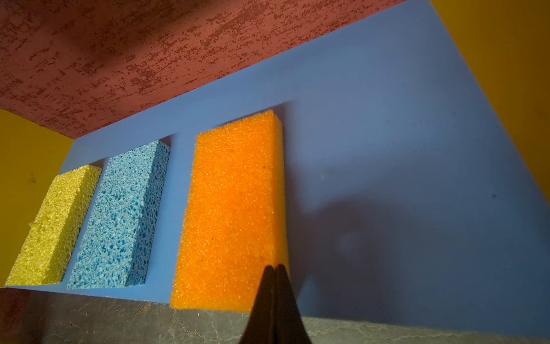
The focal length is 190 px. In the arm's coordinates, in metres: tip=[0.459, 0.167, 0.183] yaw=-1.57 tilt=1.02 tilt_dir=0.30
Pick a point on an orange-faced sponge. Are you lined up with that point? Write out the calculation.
Orange-faced sponge: pixel (233, 235)
Going straight down, the gripper lands at: (286, 276)
Offset right in the image ~ -0.022 m
Offset up in the image ~ 0.019 m
Image right, in the arm's axes = (cos(yaw), sin(yaw)) = (cos(-1.57), sin(-1.57)) = (0.001, -1.000)
Image up, in the arm's axes = (-sin(yaw), cos(yaw)) = (1.000, 0.001)
Move = offset right * image right + offset up * image up = -0.022 * (0.001, -1.000) + 0.019 * (1.000, 0.001) = (0.019, 0.022) m
New position = tip + move = (0.459, 0.167) + (0.019, 0.022) = (0.478, 0.189) m
Distance to move = sqrt(0.019**2 + 0.022**2) = 0.029 m
Lined up (within 0.02 m)? 0.029 >= 0.02, so no
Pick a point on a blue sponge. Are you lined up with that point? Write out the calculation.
Blue sponge: pixel (111, 264)
Going straight down, the gripper lands at: (286, 276)
Offset right in the image ~ -0.139 m
Offset up in the image ~ 0.008 m
Image right, in the arm's axes = (cos(yaw), sin(yaw)) = (cos(-1.57), sin(-1.57)) = (0.001, -1.000)
Image up, in the arm's axes = (-sin(yaw), cos(yaw)) = (1.000, 0.001)
Move = offset right * image right + offset up * image up = -0.139 * (0.001, -1.000) + 0.008 * (1.000, 0.001) = (0.008, 0.139) m
New position = tip + move = (0.459, 0.167) + (0.008, 0.139) = (0.467, 0.306) m
Distance to move = sqrt(0.008**2 + 0.139**2) = 0.139 m
Lined up (within 0.02 m)? 0.139 >= 0.02, so no
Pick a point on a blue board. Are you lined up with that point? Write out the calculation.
Blue board: pixel (419, 210)
Going straight down, the gripper lands at: (286, 276)
Offset right in the image ~ 0.074 m
Offset up in the image ~ 0.027 m
Image right, in the arm's axes = (cos(yaw), sin(yaw)) = (cos(-1.57), sin(-1.57)) = (0.001, -1.000)
Image up, in the arm's axes = (-sin(yaw), cos(yaw)) = (1.000, 0.001)
Move = offset right * image right + offset up * image up = 0.074 * (0.001, -1.000) + 0.027 * (1.000, 0.001) = (0.027, -0.074) m
New position = tip + move = (0.459, 0.167) + (0.027, -0.074) = (0.486, 0.093) m
Distance to move = sqrt(0.027**2 + (-0.074)**2) = 0.079 m
Lined up (within 0.02 m)? 0.079 >= 0.02, so no
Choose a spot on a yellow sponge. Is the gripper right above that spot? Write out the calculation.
Yellow sponge: pixel (58, 235)
Going straight down, the gripper lands at: (286, 276)
Offset right in the image ~ -0.242 m
Offset up in the image ~ 0.035 m
Image right, in the arm's axes = (cos(yaw), sin(yaw)) = (cos(-1.57), sin(-1.57)) = (0.001, -1.000)
Image up, in the arm's axes = (-sin(yaw), cos(yaw)) = (1.000, 0.001)
Move = offset right * image right + offset up * image up = -0.242 * (0.001, -1.000) + 0.035 * (1.000, 0.001) = (0.035, 0.242) m
New position = tip + move = (0.459, 0.167) + (0.035, 0.242) = (0.494, 0.409) m
Distance to move = sqrt(0.035**2 + 0.242**2) = 0.245 m
Lined up (within 0.02 m)? 0.245 >= 0.02, so no
